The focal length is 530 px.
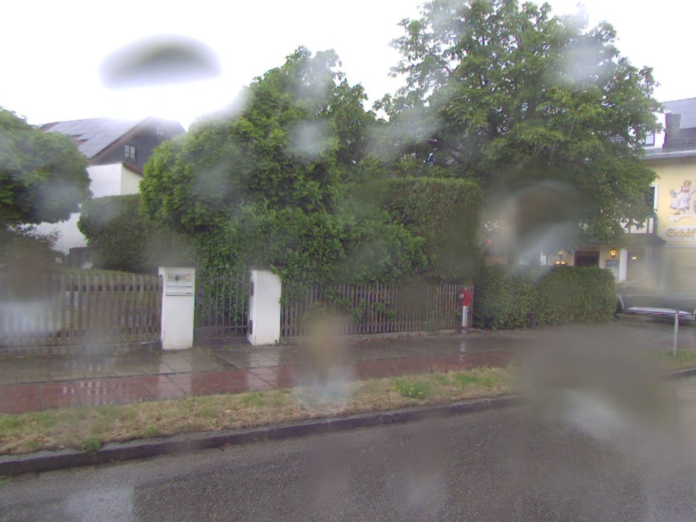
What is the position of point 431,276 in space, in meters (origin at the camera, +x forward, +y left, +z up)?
(11.81, -1.87, -0.34)

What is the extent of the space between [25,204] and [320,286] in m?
6.01

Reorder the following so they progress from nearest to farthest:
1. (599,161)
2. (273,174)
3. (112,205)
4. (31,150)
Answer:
(273,174), (31,150), (599,161), (112,205)

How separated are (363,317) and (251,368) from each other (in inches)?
105

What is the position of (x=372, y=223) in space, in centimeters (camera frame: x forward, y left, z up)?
(1070, -50, 73)

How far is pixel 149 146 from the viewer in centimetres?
984

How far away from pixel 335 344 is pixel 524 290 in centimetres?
617

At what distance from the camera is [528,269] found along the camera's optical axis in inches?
542

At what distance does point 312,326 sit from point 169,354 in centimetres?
272

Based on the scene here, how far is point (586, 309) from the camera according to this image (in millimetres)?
15783

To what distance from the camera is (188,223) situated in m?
9.78

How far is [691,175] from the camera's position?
79.4ft

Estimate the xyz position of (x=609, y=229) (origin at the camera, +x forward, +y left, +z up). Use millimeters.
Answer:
(14794, -7227, 818)

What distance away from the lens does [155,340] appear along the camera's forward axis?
8040 millimetres

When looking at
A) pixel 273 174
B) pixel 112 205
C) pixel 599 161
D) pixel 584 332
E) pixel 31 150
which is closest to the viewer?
pixel 273 174

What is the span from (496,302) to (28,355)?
1004cm

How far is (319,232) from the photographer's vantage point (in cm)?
968

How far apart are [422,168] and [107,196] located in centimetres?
1407

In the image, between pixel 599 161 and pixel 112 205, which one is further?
pixel 112 205

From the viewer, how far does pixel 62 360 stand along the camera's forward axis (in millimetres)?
7254

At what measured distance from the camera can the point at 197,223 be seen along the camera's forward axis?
10389 millimetres

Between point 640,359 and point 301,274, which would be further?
point 640,359

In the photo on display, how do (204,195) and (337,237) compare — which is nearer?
(204,195)
